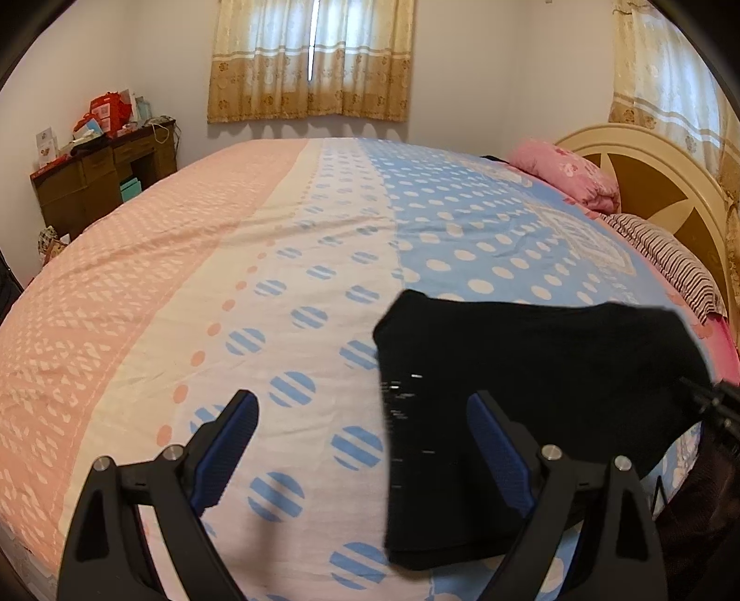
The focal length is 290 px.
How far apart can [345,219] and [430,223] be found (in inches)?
5.20

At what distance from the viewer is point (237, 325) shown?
0.684 ft

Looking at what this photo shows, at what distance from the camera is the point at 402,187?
574 millimetres

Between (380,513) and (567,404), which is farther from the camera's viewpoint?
(567,404)

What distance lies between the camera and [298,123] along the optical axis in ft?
5.998

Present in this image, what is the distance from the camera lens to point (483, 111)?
70.82 inches

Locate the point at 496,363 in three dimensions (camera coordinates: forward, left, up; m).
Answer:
(0.196, -0.095, -0.047)

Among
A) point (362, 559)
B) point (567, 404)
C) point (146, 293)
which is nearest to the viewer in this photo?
point (362, 559)

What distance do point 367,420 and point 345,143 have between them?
1.174 meters

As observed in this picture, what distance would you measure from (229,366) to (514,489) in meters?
0.183

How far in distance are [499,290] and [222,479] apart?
314 millimetres

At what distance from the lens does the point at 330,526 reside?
0.110m

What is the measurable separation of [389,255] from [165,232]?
12.36 inches

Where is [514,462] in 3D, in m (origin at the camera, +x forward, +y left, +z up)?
(0.067, -0.044, -0.048)

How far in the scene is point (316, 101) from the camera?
5.529ft

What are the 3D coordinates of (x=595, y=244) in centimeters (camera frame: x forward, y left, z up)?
(54.3, -56.8, 15.0)

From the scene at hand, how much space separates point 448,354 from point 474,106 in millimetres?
2367

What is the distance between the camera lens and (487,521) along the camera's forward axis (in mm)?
107

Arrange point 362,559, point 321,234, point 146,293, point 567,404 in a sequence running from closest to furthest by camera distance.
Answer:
point 362,559, point 567,404, point 146,293, point 321,234

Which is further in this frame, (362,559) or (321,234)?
(321,234)

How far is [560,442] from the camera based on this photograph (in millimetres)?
143

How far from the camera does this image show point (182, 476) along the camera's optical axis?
54 millimetres
